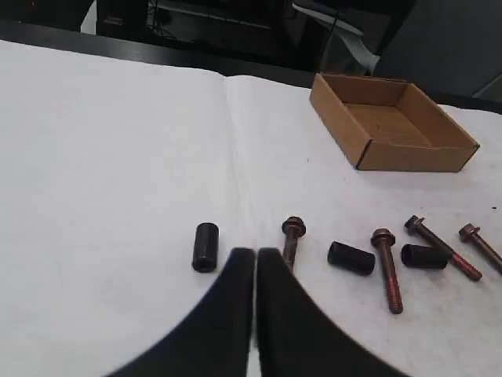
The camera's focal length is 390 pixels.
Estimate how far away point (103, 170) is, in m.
0.328
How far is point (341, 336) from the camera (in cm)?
7.2
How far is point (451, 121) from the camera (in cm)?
48.0
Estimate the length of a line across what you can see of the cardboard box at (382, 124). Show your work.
True size: about 16.9 cm
Edge pixels: (322, 119), (465, 131)
Size in the image = sqrt((465 - 322)^2 + (131 - 119)^2) = 144 px
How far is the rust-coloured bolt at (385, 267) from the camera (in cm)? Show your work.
True size: about 7.0 cm
Edge pixels: (381, 228), (391, 312)
Size in the image = sqrt((391 - 381)^2 + (312 - 228)^2) = 85 px
Distance from the camera = focal length * true size / size in the image = 390 * 7.0 / 85 = 32.1 cm
